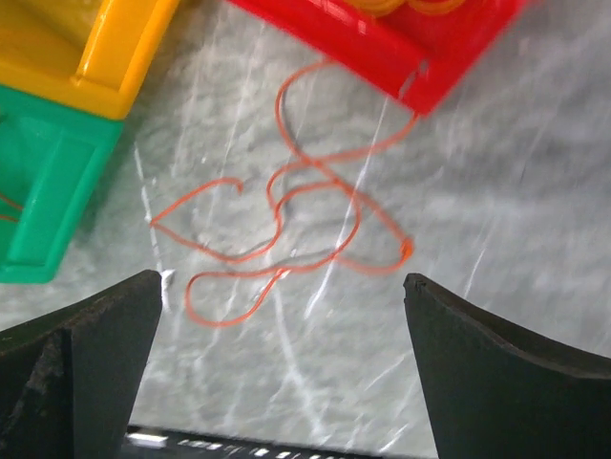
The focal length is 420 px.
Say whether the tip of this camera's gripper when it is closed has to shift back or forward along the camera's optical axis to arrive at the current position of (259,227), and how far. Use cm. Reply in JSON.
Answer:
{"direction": "forward", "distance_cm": 9.9}

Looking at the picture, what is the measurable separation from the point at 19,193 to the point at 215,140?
0.487 feet

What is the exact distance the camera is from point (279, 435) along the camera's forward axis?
0.972ft

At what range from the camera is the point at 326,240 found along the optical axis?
242 mm

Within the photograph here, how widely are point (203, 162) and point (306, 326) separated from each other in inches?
4.70

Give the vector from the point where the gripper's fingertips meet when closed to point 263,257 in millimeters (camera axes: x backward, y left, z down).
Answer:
(-105, 17, -1)

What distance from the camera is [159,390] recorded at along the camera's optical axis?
0.307 m

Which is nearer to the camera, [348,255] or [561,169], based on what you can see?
[561,169]

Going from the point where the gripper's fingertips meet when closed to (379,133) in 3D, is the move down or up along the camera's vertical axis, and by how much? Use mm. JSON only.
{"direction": "up", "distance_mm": 68}

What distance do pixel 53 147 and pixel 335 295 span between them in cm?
17.4

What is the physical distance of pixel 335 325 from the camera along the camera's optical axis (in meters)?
0.258

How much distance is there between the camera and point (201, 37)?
22.0 cm

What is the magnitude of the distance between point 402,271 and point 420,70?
0.377ft

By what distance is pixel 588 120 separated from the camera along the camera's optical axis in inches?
7.72

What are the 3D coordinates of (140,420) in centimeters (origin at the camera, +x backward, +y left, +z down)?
(-32.1, 12.9, 15.0)

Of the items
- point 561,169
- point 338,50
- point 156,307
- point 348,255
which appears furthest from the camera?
point 348,255

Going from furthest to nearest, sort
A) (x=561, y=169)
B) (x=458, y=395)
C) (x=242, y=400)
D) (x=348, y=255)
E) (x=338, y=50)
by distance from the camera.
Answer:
(x=242, y=400)
(x=348, y=255)
(x=561, y=169)
(x=338, y=50)
(x=458, y=395)

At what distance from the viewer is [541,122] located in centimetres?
20.0

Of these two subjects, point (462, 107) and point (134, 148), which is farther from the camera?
point (134, 148)

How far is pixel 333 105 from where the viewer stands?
217 mm

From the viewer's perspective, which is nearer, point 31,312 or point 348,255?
point 348,255

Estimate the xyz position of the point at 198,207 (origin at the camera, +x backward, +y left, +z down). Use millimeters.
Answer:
(-252, 66, -14)

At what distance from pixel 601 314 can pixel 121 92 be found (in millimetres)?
274

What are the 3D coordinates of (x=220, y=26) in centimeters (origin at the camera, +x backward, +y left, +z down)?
(-21.6, 4.5, -10.7)

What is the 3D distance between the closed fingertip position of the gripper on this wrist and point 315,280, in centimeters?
10.4

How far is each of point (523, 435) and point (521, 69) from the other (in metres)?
0.178

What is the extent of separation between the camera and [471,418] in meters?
0.092
